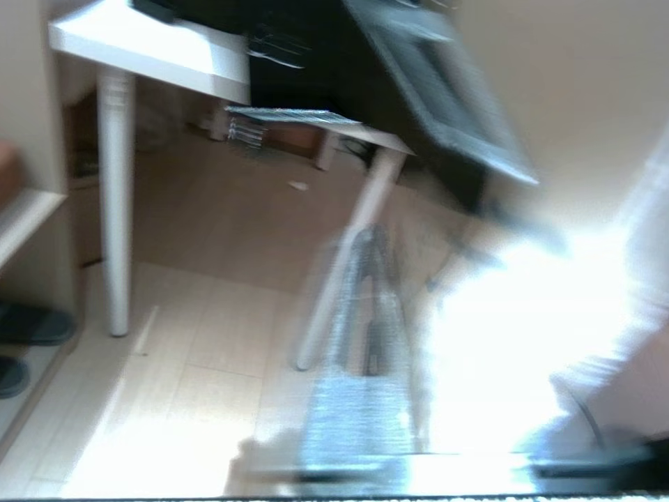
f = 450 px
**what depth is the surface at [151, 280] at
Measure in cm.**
Maybe 125.3 cm.

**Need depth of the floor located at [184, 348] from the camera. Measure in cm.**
About 113.4 cm.

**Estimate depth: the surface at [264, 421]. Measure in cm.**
It's 105.6 cm away.

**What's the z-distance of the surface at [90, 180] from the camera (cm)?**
Maybe 108.0 cm.

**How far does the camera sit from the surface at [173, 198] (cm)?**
152.1 cm or so.

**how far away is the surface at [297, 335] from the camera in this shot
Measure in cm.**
The camera is 126.8 cm from the surface at [297, 335].

